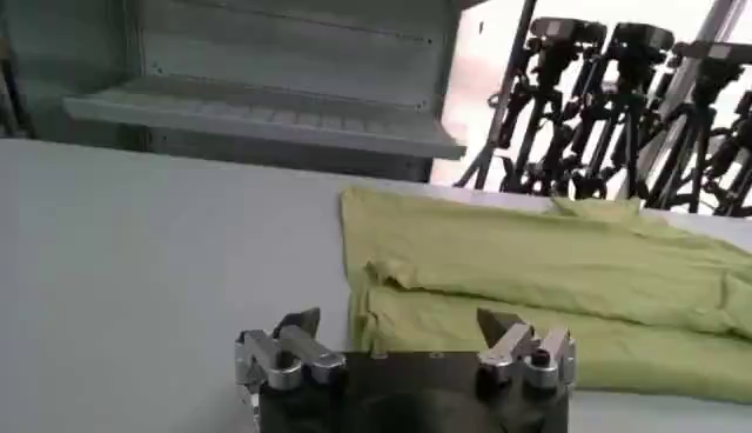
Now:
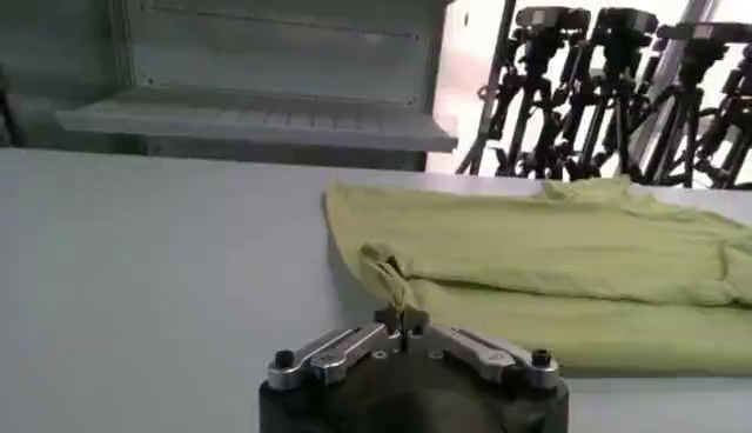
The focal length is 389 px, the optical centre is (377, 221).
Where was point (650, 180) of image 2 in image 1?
[656, 198]
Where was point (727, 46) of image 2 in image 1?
[743, 67]
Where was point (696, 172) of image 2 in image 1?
[703, 192]
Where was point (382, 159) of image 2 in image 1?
[388, 162]
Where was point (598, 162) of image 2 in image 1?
[605, 177]
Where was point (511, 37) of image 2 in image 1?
[526, 45]
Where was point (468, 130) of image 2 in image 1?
[476, 138]
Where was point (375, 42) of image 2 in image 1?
[387, 44]
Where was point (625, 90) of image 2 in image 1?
[637, 105]
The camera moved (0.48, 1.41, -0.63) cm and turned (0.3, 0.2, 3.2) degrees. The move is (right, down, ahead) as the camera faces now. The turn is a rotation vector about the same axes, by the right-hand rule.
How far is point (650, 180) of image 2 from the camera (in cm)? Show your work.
In image 1: (656, 198)
Lens distortion: small
With the camera's turn undone = (656, 198) rotated by (-0.3, -0.2, -3.2) degrees = (652, 185)
Shift in y = 185 - 180 = 5 px, too small to triangulate
Depth ≈ 128.3 cm
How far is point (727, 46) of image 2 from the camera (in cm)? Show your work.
In image 1: (743, 67)
Lens distortion: small
With the camera's turn undone = (743, 67) rotated by (-0.3, -0.2, -3.2) degrees = (731, 50)
Shift in x = 731 - 727 = 4 px, too small to triangulate
Depth ≈ 111.0 cm
